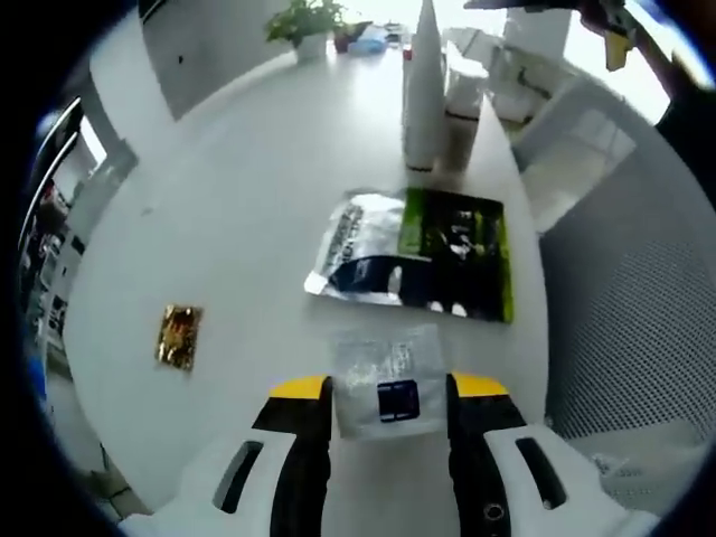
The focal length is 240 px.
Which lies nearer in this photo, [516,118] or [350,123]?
[350,123]

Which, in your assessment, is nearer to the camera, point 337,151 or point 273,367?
point 273,367

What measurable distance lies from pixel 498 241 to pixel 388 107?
0.283 m

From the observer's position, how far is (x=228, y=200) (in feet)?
0.773

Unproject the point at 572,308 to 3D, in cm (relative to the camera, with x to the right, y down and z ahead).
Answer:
(16.5, 2.8, 15.5)

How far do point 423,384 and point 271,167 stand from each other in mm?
290

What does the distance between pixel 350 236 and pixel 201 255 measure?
16.9 centimetres

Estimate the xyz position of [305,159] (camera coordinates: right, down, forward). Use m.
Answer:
(-0.091, -0.142, 0.255)

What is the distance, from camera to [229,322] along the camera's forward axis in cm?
16.7

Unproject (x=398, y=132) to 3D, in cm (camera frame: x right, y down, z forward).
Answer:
(2.3, -18.7, 26.9)

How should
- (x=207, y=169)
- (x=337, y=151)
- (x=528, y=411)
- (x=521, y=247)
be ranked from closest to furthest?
(x=528, y=411)
(x=521, y=247)
(x=337, y=151)
(x=207, y=169)

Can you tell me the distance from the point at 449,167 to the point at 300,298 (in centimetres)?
16.5

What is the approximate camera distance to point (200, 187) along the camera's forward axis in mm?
261

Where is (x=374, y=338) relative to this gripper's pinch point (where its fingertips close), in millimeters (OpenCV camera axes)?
(-1, -14, 12)

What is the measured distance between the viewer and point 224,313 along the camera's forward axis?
0.563 ft

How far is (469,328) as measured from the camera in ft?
0.514

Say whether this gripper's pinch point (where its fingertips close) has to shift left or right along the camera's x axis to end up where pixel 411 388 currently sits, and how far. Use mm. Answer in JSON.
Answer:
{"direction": "right", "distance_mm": 19}

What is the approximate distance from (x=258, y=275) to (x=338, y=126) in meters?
0.240

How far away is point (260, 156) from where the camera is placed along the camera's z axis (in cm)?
27.4

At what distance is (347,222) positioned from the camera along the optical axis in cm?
20.1

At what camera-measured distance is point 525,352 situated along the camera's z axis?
0.475 ft

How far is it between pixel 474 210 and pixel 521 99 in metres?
2.042

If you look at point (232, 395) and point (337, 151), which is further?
point (337, 151)

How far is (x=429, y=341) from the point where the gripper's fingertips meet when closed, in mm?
35

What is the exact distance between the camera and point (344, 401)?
118mm

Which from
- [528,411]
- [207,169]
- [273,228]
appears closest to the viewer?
[528,411]

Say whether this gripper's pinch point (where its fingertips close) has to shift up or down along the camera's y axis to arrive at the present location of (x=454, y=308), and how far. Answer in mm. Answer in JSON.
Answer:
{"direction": "up", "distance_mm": 28}
